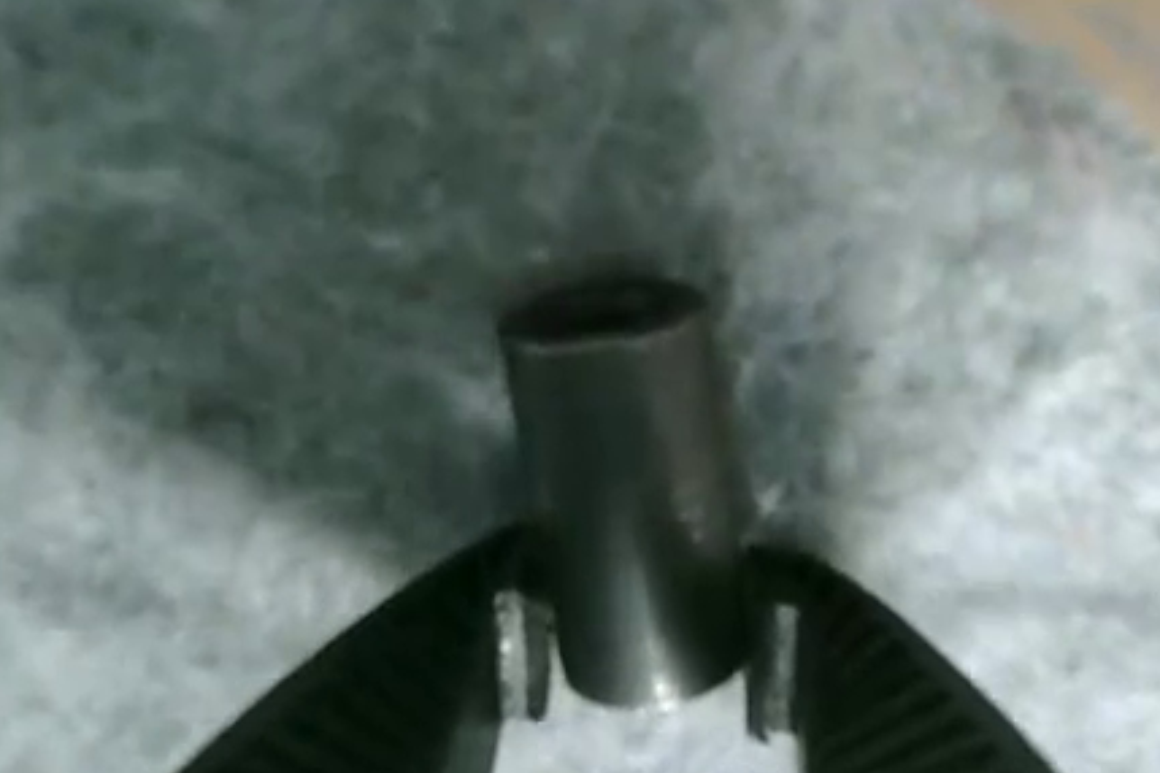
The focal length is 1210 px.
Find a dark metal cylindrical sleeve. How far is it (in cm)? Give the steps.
Pixel: (639, 495)
Endpoints: (600, 285), (675, 702)
Apparent size = √((675 − 600)² + (702 − 285)²) = 424 px
Physical size ≈ 3.7 cm
Depth = focal length × physical size / apparent size = 1210 × 3.7 / 424 = 10.6 cm
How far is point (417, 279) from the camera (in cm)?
10.6
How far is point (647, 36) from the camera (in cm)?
10.0
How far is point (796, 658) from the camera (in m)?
0.105
